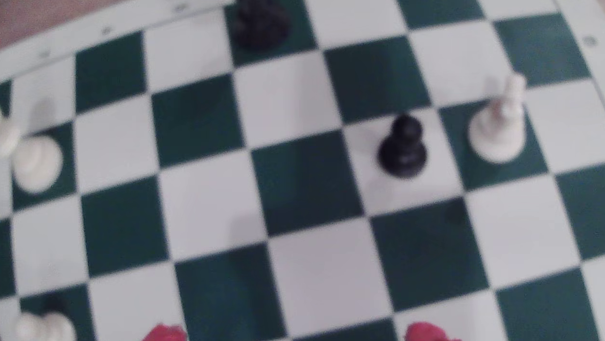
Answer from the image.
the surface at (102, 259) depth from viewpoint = 21.6 cm
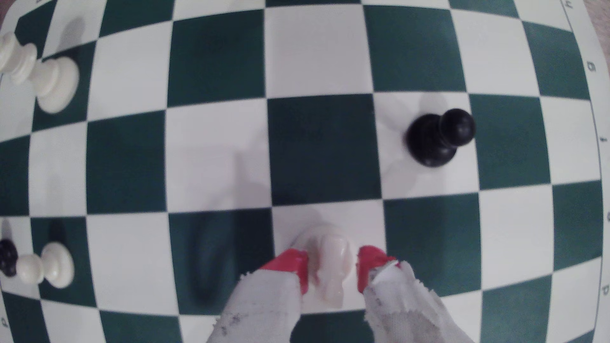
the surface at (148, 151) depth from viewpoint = 12.6 cm
